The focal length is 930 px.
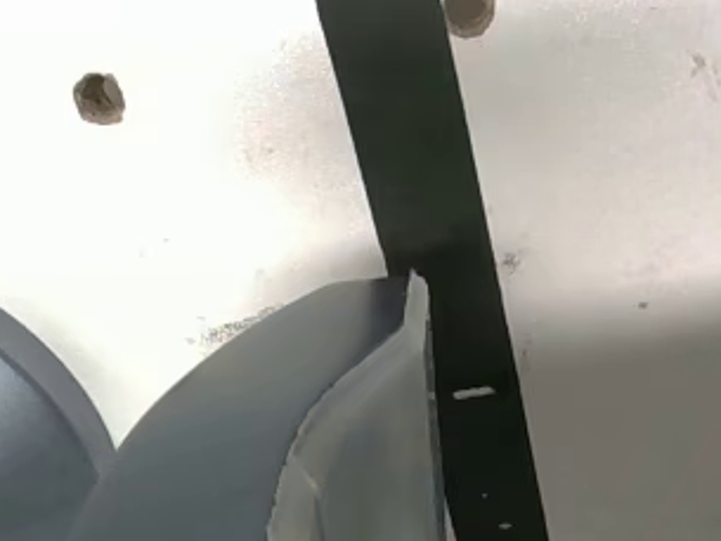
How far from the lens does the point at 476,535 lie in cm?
19.6

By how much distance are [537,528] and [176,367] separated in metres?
0.084

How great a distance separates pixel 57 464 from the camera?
179 millimetres

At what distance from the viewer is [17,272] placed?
178mm

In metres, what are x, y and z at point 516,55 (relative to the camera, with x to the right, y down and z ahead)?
(0.026, -0.036, 0.158)

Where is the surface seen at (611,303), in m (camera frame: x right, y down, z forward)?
(0.048, 0.006, 0.175)

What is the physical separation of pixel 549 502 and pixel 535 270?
0.177 feet

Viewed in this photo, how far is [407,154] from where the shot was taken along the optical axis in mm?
166

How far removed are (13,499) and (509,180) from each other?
0.111 meters

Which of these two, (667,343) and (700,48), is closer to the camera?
(700,48)

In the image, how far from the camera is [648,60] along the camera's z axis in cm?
15.8

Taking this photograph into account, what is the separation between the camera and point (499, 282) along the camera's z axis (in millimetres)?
174

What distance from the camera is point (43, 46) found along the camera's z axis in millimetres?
162

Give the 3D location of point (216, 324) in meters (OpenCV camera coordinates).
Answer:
(-0.028, 0.011, 0.180)

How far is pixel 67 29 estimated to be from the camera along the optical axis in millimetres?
161

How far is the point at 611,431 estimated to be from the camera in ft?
0.607

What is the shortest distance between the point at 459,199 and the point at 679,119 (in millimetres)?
41

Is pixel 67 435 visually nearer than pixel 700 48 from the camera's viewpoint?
No

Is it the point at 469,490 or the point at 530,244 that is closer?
the point at 530,244
